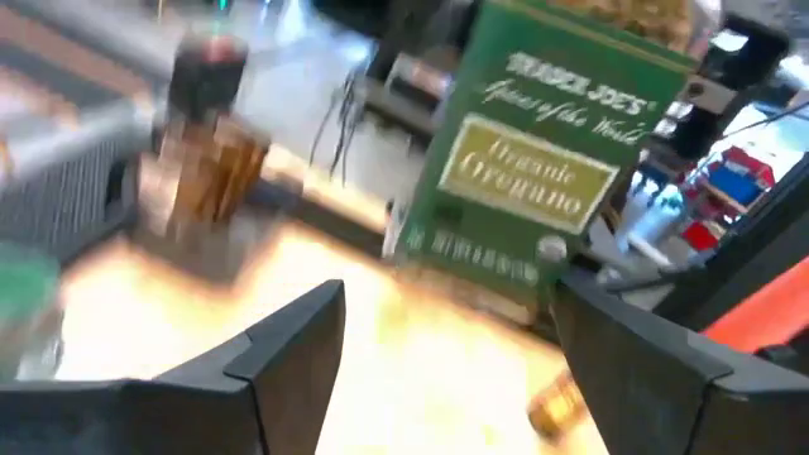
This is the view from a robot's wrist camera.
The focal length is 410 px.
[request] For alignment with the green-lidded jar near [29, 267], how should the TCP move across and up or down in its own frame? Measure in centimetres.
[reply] Left by 24.7cm, down by 5.2cm.
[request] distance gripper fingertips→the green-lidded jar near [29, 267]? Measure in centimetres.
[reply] About 28.5cm.
